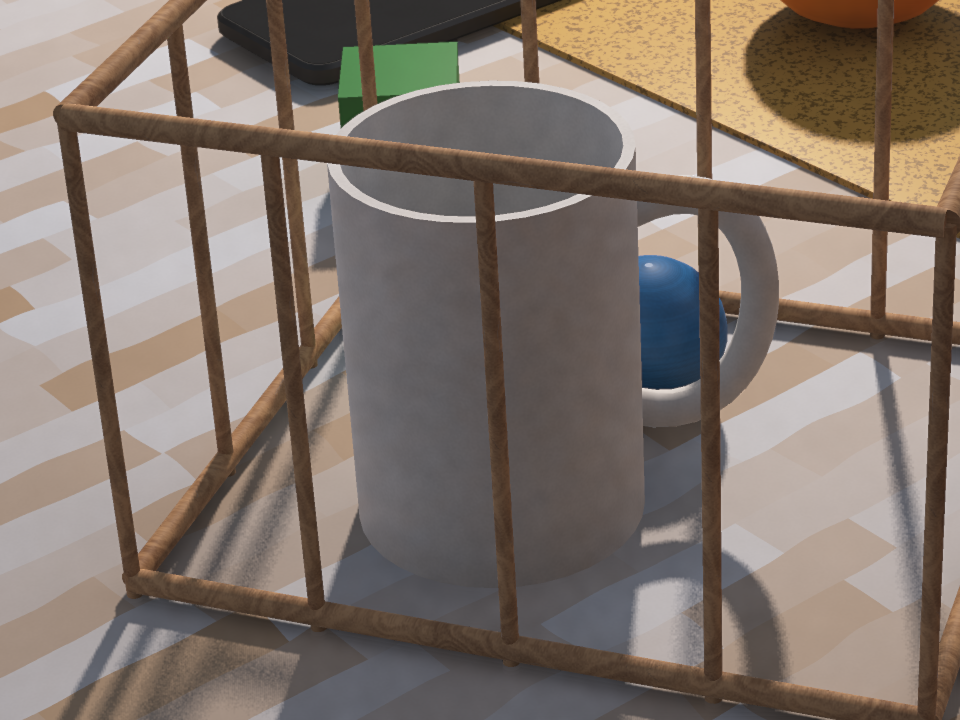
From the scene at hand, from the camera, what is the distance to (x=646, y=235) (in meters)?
0.858

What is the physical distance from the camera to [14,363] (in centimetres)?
81.2

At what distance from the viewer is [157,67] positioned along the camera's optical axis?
3.219 ft

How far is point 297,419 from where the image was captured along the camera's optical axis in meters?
0.659

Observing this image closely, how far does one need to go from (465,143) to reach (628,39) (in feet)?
0.877

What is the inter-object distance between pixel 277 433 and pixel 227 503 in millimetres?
36

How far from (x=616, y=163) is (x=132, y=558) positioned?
159 millimetres

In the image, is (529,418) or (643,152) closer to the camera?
(529,418)

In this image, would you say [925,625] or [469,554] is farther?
[469,554]

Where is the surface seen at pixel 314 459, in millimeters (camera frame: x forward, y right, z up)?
(759, -46, -27)

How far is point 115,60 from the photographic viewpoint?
656 mm

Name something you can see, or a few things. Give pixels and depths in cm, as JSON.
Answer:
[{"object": "mug", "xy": [545, 336], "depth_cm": 66.8}]

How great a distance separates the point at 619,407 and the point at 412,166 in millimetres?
114

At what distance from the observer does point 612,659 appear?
2.180 ft

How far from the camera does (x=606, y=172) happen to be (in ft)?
1.951

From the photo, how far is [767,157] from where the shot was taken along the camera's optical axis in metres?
0.898

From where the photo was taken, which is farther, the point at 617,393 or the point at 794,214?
the point at 617,393

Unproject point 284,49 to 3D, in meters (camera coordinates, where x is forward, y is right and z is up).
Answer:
(0.748, -0.053, 0.084)
